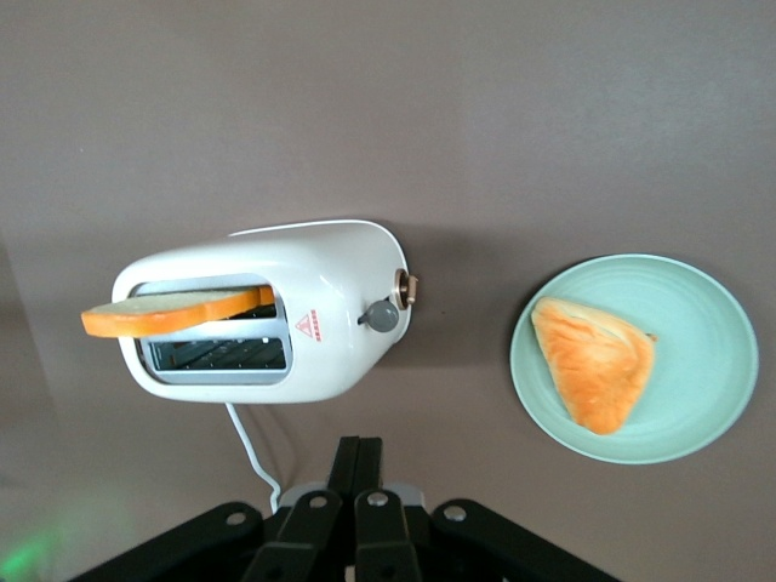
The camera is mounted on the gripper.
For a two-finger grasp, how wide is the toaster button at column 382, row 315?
2.4 centimetres

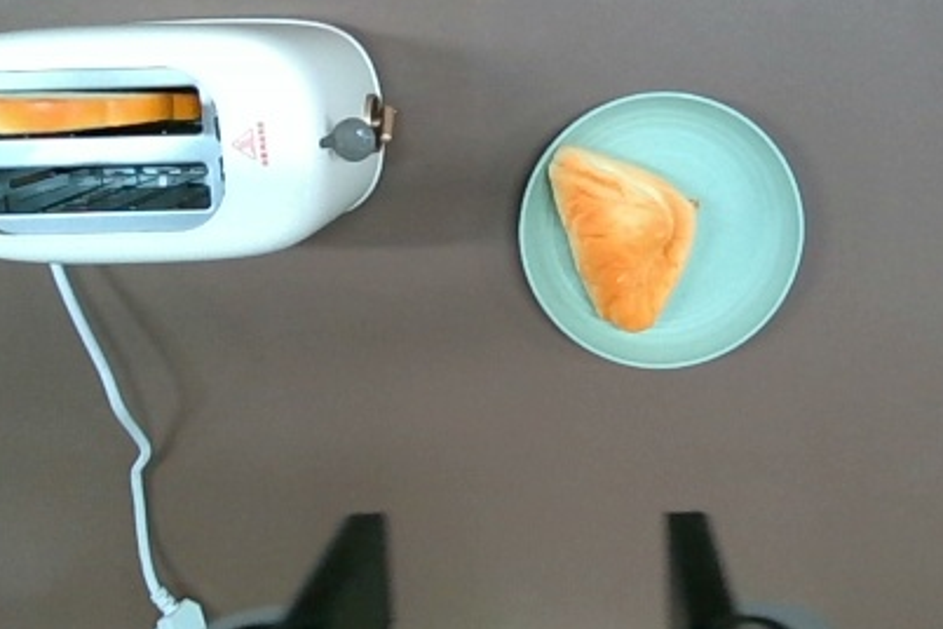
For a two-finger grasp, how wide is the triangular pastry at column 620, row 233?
9.6 centimetres

